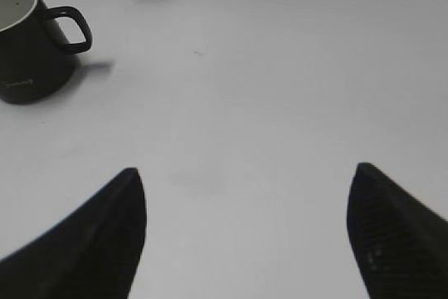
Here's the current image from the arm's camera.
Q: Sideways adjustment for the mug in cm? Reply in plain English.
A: The TCP must translate sideways to align with the mug, by 20.0cm left.
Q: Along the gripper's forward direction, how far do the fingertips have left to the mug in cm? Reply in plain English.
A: In the gripper's forward direction, the gap from the tips to the mug measures 27.9cm.
